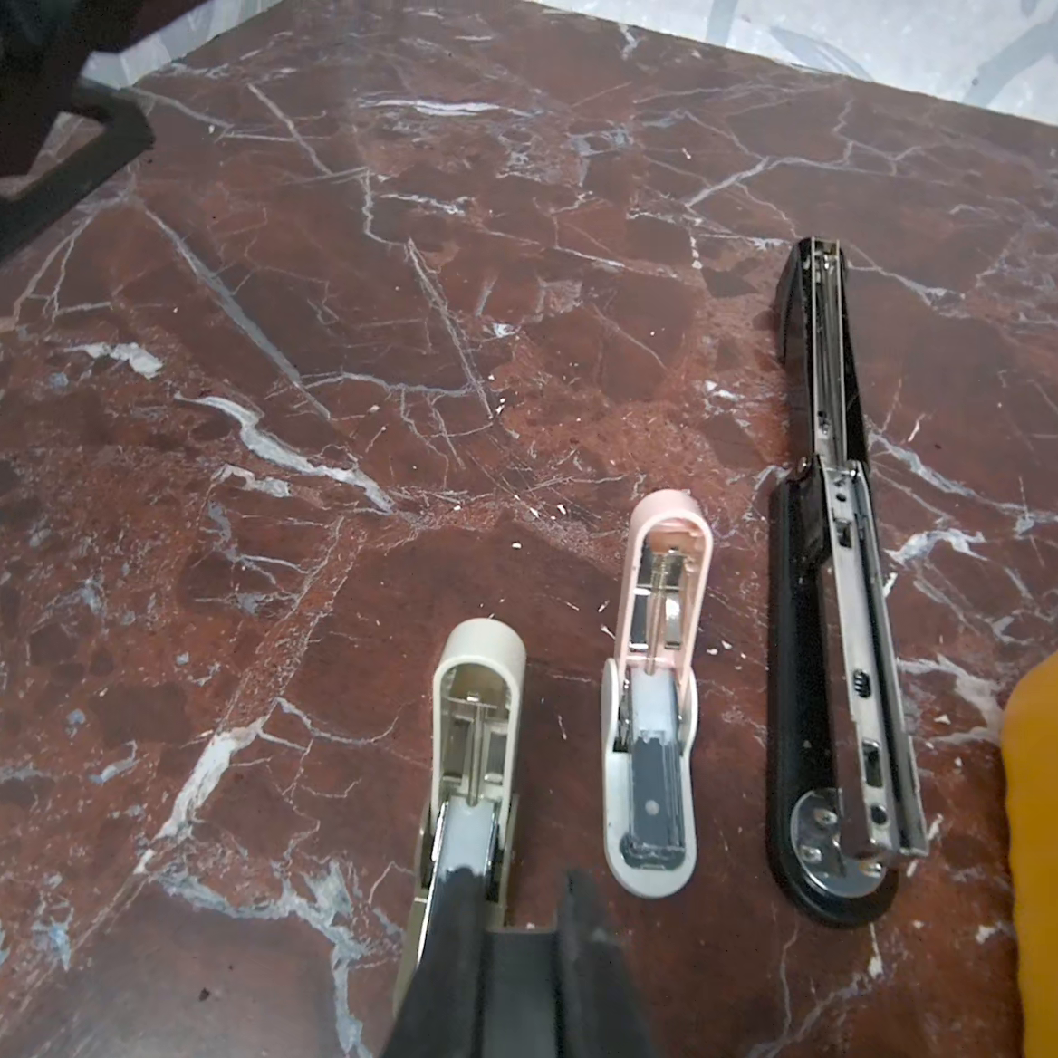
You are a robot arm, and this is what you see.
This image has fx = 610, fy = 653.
real distance the pink stapler @ (653, 716) to the beige stapler @ (474, 744) ... 6.2 cm
closer one (the black stapler @ (831, 659), the beige stapler @ (474, 744)) ... the beige stapler
the pink stapler @ (653, 716) real width ... 3.1 cm
